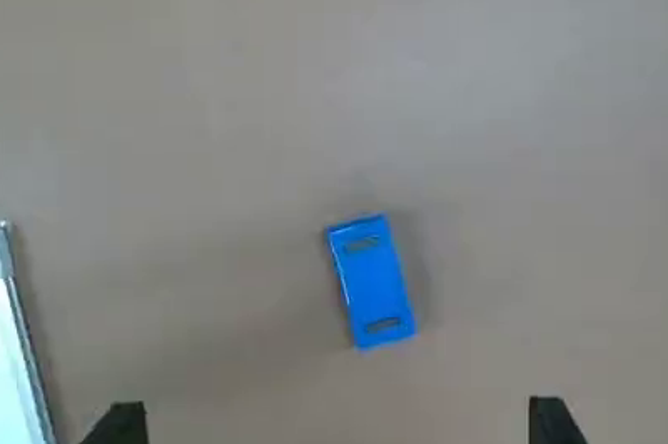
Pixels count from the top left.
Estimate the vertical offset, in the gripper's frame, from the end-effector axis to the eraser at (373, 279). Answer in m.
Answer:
0.080 m down.
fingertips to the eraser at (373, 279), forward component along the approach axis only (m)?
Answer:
0.394 m.
